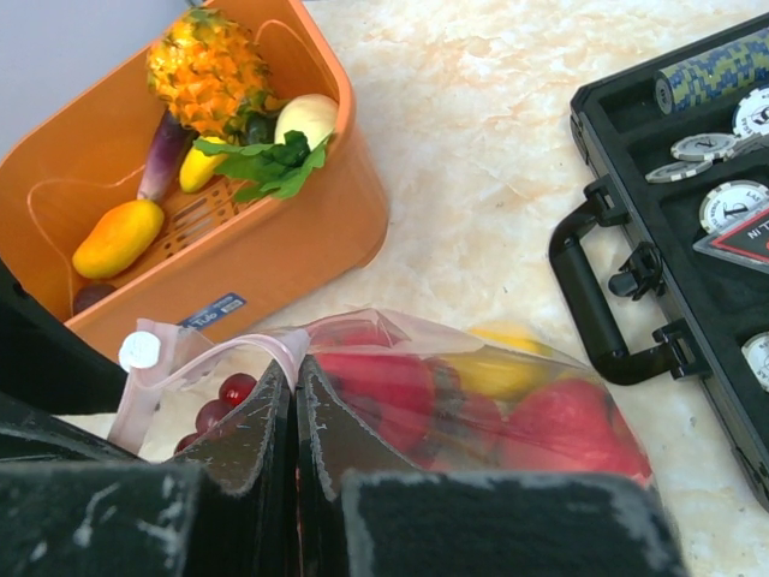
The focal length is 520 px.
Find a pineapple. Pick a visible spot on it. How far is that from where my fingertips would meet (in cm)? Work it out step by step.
Where the fingertips would meet: pixel (295, 363), depth ~ 14.9 cm
Pineapple: pixel (204, 60), depth ~ 43.0 cm
Forward = object depth - fingertip depth = 43.0 - 14.9 = 28.1 cm
Right of the fingertips ~ -8.3 cm
Down from the fingertips ~ -21.2 cm
Total distance = sqrt(forward**2 + right**2 + down**2) = sqrt(28.1**2 + (-8.3)**2 + (-21.2)**2) = 36.2 cm
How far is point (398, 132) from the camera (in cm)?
55.1
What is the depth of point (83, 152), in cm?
58.3
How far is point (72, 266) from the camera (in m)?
0.609
